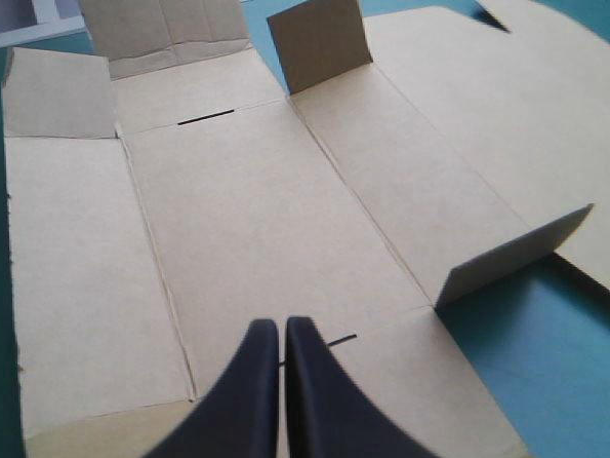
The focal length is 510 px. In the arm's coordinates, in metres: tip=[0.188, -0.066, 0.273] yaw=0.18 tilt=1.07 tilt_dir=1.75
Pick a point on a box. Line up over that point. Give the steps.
Box: pixel (261, 204)
Spot straight below the gripper: below the image
Offset right in the image: about -0.015 m
Offset up in the image: about 0.241 m
Image right, in the arm's axes = (cos(yaw), sin(yaw)) = (cos(0.18), sin(0.18)) = (0.984, 0.179)
Image up, in the arm's axes = (-sin(yaw), cos(yaw)) = (-0.179, 0.984)
Move = offset right * image right + offset up * image up = -0.015 * (0.984, 0.179) + 0.241 * (-0.179, 0.984) = (-0.058, 0.234) m
Target = tip + move = (0.188, -0.066) + (-0.058, 0.234) = (0.130, 0.168) m
Distance to move = sqrt((-0.058)^2 + 0.234^2) = 0.241 m
Lined up before moving (within 0.02 m)? 0.241 >= 0.02, so no
